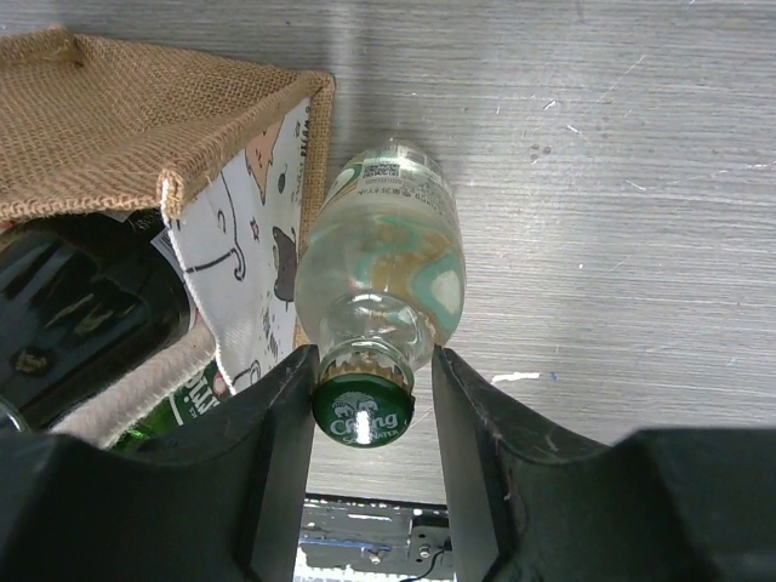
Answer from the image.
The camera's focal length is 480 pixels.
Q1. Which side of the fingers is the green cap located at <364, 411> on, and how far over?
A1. left: 2mm

